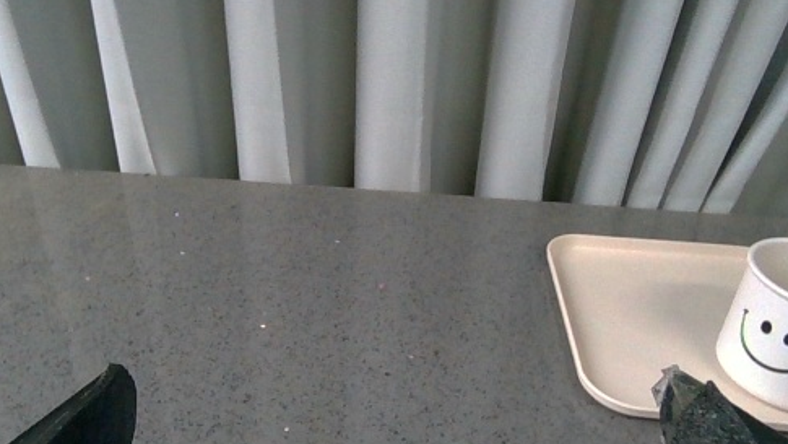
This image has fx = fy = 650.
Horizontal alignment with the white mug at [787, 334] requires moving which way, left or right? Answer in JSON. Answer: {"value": "right"}
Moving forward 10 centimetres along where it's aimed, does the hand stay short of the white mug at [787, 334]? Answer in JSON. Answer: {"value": true}
